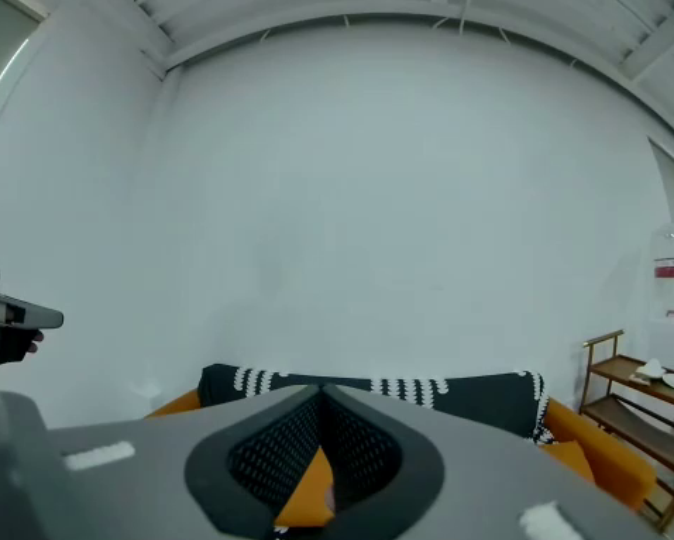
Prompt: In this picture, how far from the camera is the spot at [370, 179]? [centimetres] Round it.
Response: 86 centimetres

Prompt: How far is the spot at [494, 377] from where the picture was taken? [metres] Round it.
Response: 0.71 metres

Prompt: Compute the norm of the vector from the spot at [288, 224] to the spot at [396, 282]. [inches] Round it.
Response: 20 inches

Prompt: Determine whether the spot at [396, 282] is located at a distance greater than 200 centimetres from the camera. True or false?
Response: false

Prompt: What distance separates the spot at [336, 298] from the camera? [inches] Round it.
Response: 33 inches

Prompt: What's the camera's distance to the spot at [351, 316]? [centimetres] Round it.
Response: 83 centimetres

